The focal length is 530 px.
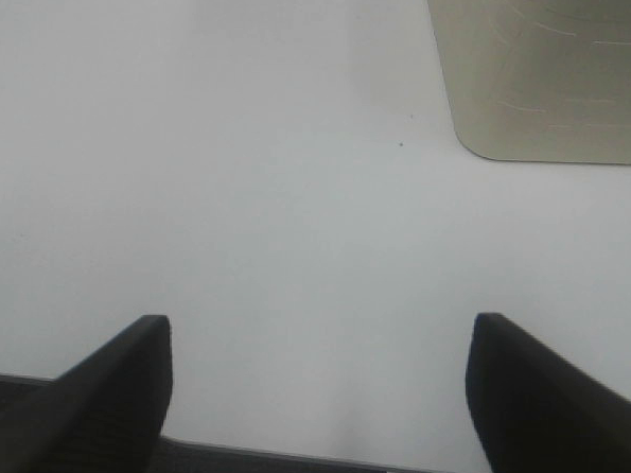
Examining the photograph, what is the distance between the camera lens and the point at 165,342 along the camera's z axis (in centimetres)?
11.4

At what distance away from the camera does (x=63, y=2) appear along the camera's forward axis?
1.610ft

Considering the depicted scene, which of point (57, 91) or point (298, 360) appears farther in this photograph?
point (57, 91)

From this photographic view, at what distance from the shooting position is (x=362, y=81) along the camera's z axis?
46.1cm

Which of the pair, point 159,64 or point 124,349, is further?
point 159,64

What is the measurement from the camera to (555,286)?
367 mm

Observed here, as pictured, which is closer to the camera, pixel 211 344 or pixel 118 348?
pixel 118 348

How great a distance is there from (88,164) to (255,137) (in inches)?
4.97

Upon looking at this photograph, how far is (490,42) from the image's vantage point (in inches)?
13.90

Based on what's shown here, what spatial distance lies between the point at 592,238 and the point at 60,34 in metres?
0.47

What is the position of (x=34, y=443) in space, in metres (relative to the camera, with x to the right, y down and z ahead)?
(-0.036, 0.027, 0.071)

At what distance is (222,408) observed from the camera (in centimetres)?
31.6

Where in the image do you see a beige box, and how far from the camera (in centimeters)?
(554, 64), 33.2 centimeters

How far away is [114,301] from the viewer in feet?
1.14

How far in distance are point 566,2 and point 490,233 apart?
16.0 centimetres

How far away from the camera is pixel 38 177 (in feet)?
1.28

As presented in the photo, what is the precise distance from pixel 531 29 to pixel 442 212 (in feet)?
0.45

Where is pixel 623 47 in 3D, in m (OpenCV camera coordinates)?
(0.186, -0.114, 0.318)
